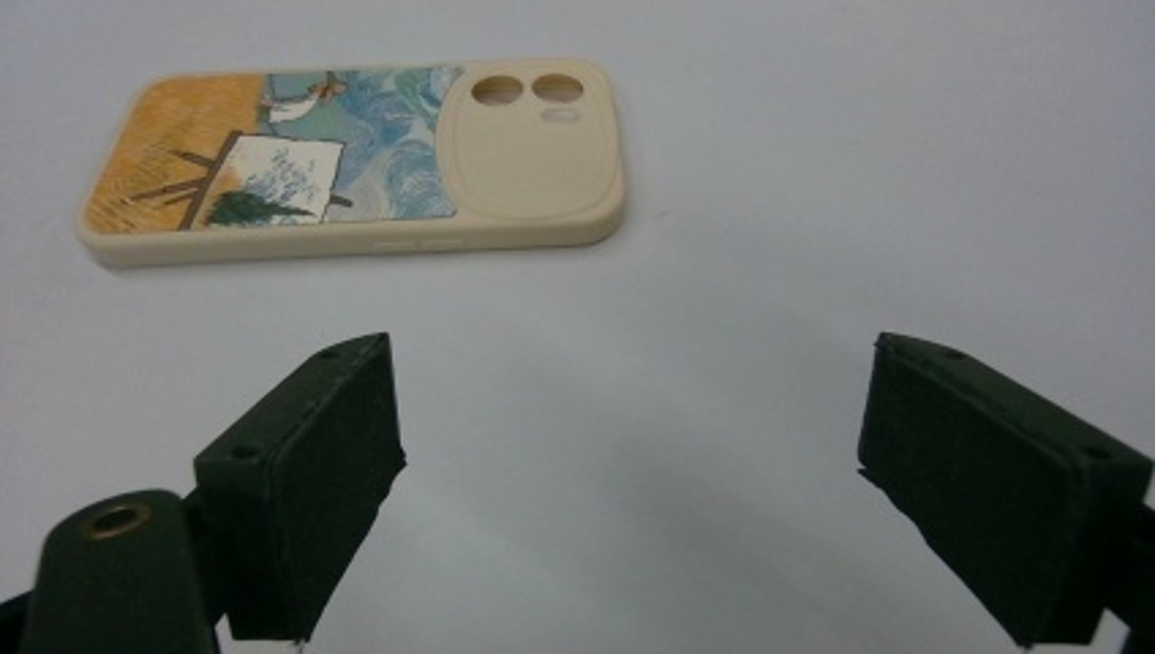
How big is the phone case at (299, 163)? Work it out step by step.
True span ≈ 16.4 cm
Opposite edges: (105, 172), (616, 149)
Span in pixels = √((616 - 105)² + (172 - 149)²) = 512 px
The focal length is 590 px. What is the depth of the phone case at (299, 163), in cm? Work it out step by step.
Distance = focal length × true span / span in pixels = 590 × 16.4 / 512 = 18.9 cm
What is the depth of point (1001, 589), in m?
0.072
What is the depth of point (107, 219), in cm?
17.8
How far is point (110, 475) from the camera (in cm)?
14.9
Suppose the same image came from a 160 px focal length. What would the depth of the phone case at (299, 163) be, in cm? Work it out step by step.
Distance = focal length × true span / span in pixels = 160 × 16.4 / 512 = 5.1 cm
